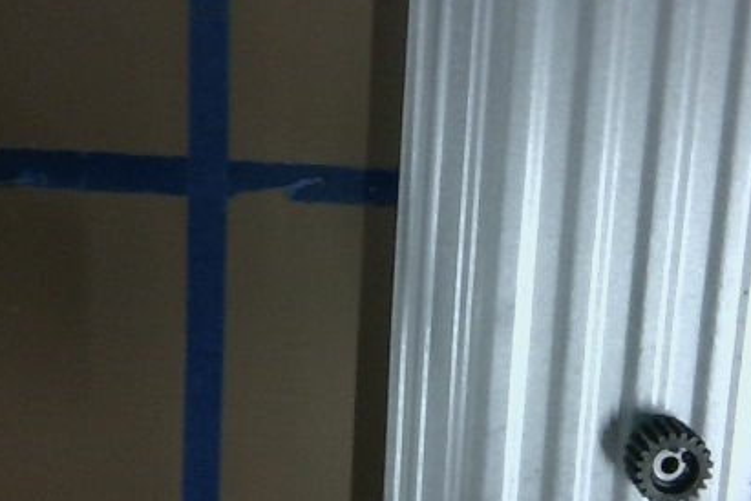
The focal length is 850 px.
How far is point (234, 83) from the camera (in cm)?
21.5
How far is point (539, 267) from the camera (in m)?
0.23
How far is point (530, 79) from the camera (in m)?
0.22
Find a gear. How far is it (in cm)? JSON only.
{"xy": [666, 454], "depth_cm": 22.6}
